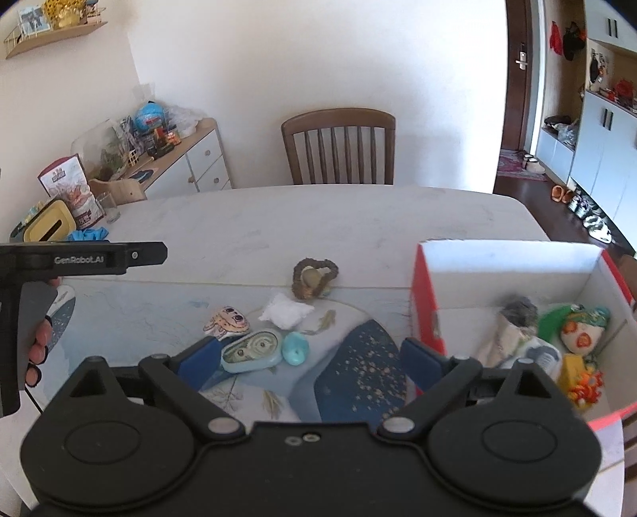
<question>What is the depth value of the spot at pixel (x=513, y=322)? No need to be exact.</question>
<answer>I'd estimate 296mm.</answer>
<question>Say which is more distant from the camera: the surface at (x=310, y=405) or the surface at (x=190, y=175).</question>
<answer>Looks like the surface at (x=190, y=175).</answer>
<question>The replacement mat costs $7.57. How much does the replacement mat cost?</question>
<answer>$7.57</answer>
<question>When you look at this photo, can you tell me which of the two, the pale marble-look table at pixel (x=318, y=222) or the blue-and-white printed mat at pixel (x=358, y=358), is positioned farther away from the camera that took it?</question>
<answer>That would be the pale marble-look table.</answer>
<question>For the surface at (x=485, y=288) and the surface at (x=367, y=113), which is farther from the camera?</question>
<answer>The farther one is the surface at (x=367, y=113).</answer>
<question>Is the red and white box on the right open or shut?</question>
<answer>Open</answer>
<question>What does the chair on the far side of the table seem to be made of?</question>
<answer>Wood</answer>
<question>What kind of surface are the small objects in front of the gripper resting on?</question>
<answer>A printed mat on a table</answer>
